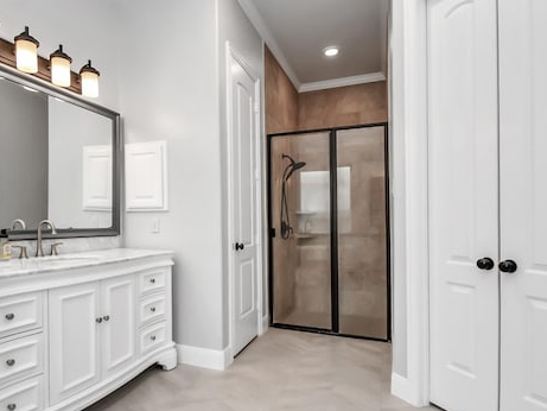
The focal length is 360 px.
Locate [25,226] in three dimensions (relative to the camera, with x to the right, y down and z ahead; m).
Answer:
(-1.51, 0.13, 2.03)

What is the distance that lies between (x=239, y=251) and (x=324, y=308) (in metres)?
1.15

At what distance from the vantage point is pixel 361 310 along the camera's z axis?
11.0ft

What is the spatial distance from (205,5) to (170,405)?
272 centimetres

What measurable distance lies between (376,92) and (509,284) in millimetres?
3792

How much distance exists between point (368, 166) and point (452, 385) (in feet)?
6.24

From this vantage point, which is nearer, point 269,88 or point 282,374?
point 282,374

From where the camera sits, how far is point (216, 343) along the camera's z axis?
100 inches

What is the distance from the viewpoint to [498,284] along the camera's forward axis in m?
1.84

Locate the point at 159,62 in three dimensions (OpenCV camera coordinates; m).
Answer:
(-0.90, -1.12, 2.75)

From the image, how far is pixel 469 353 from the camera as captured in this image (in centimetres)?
195

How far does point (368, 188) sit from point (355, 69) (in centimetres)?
219

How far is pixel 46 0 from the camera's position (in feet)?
7.40

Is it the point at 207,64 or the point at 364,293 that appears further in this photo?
the point at 364,293

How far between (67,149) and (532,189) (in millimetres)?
2695

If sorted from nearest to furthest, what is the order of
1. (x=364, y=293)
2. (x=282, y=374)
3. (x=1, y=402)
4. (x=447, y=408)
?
(x=1, y=402)
(x=447, y=408)
(x=282, y=374)
(x=364, y=293)

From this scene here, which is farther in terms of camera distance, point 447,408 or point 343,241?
point 343,241

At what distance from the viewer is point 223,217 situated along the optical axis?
8.65 ft

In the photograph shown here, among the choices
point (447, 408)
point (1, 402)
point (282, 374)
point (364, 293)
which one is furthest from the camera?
point (364, 293)

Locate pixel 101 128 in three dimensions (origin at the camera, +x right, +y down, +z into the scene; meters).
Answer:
(-1.33, -0.59, 2.65)

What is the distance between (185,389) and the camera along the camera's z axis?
222cm

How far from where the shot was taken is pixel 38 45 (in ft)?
6.88

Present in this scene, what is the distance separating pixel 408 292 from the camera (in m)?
2.15
